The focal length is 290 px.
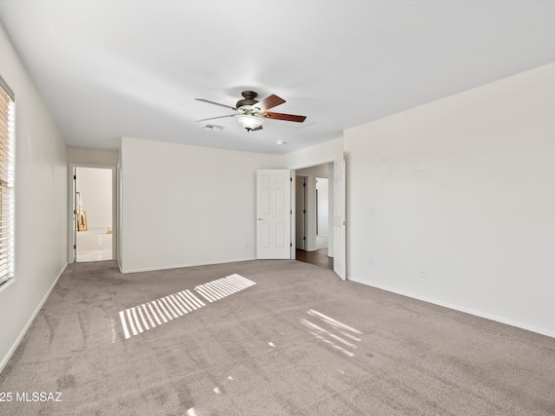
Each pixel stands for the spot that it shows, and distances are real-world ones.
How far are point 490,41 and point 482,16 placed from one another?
0.42 m

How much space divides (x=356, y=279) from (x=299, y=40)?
3.72 meters

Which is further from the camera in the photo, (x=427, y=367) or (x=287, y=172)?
(x=287, y=172)

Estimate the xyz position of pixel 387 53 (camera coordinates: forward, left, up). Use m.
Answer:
(2.53, -0.99, 1.39)

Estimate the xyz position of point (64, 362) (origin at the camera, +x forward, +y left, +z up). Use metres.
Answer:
(2.33, 1.67, -1.22)

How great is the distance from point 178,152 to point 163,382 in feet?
15.9

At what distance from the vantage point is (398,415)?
1.67m

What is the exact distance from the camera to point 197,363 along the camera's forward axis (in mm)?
2297

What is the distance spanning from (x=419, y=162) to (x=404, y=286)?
1.76m

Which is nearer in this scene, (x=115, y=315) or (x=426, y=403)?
(x=426, y=403)

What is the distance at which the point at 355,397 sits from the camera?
185 cm

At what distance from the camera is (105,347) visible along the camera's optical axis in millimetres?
2589

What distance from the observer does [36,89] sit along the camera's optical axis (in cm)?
339

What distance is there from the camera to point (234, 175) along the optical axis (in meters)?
6.72

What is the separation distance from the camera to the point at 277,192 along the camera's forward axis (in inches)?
269

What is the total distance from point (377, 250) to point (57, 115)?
17.1ft

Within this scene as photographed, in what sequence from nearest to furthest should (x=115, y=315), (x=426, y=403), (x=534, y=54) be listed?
(x=426, y=403), (x=534, y=54), (x=115, y=315)

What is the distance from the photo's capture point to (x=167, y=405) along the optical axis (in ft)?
5.92

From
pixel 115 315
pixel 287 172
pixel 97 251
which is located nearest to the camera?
pixel 115 315

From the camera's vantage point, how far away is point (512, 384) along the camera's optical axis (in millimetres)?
1950

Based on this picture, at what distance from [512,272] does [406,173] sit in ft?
5.62

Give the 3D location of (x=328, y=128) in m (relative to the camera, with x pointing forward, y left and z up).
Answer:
(4.87, -0.87, 1.37)

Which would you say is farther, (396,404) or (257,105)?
(257,105)
